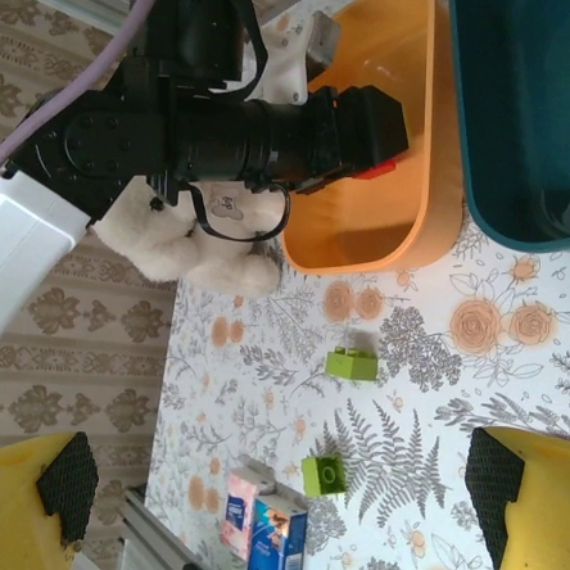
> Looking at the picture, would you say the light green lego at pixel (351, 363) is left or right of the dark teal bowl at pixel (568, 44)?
left
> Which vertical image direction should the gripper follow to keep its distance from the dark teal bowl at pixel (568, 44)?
down
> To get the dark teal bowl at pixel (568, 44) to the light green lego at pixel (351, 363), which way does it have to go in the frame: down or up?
down
